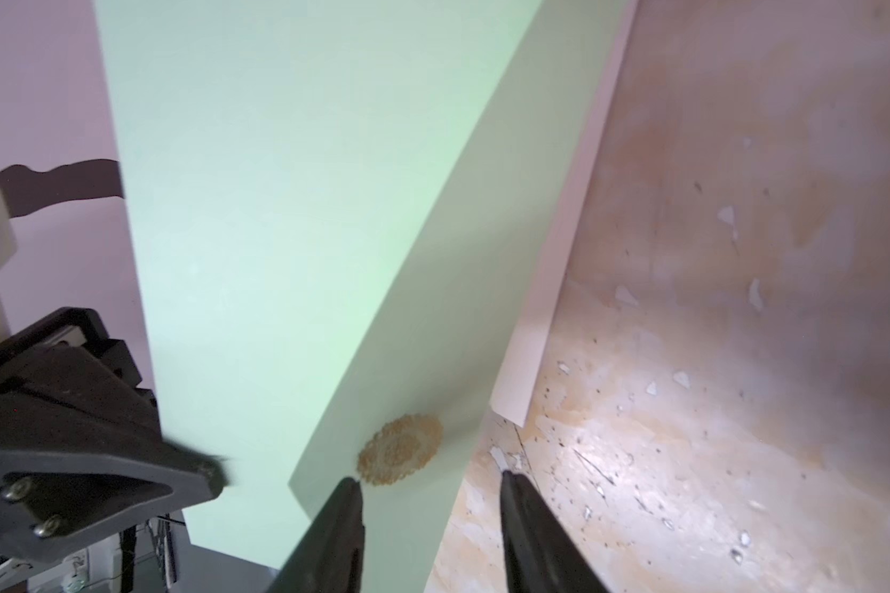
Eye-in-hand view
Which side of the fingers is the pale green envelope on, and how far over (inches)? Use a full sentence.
The lateral move that lines the hand up with the pale green envelope is 0.7 inches to the left.
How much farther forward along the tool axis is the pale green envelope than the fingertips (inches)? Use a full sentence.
Along the gripper's pointing direction, the pale green envelope lies ahead of the fingertips by 0.6 inches.
